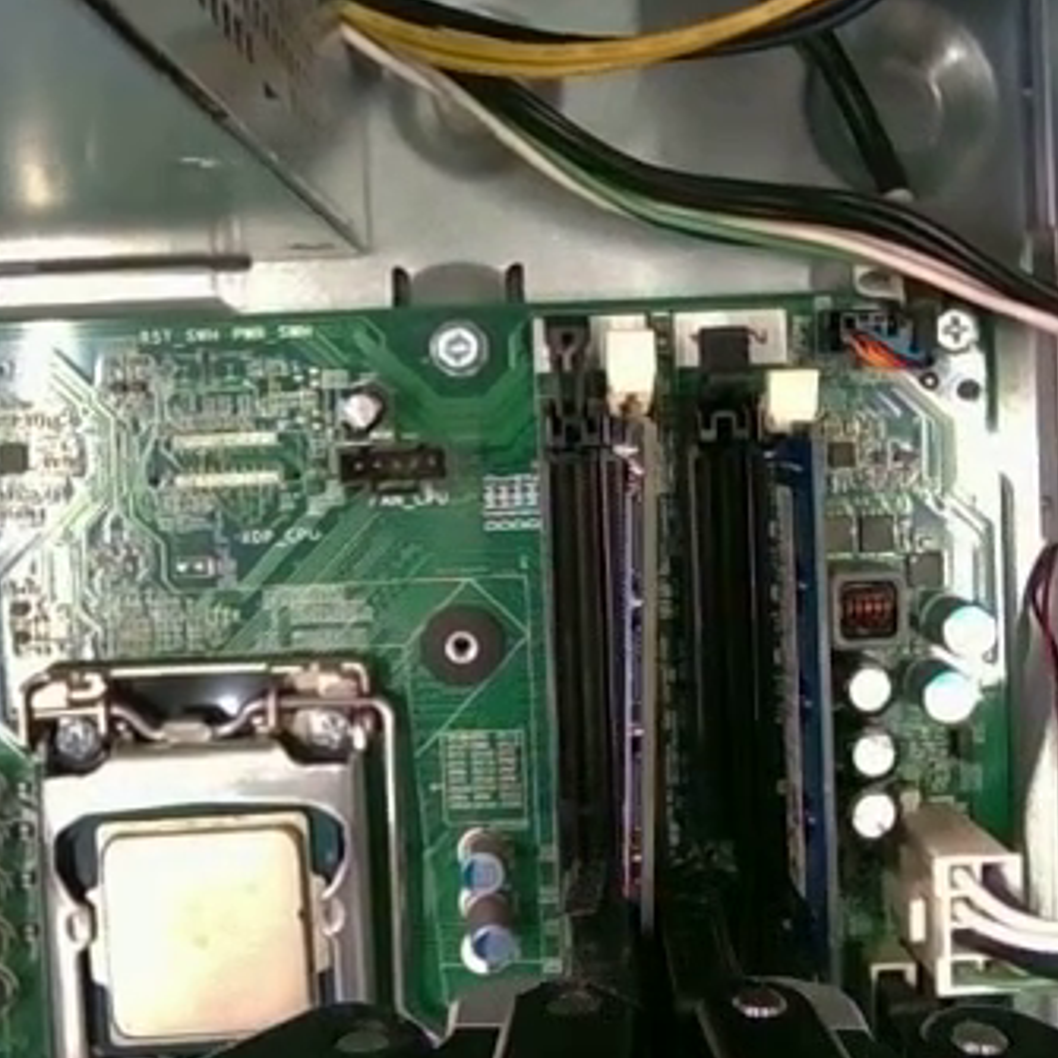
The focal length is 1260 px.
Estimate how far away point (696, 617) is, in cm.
16.7
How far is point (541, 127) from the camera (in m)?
0.172
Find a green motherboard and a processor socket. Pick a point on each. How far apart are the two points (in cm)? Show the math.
Green motherboard: at (1, 655), depth ≈ 18.2 cm
Processor socket: at (203, 955), depth ≈ 17.8 cm
Gap across the image ≈ 5.2 cm
Depth gap = 18.2 - 17.8 = 0.4 cm
Distance = √(gap across the image² + depth gap²) = √(5.2² + 0.4²) = 5.2 cm
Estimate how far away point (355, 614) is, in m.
0.183
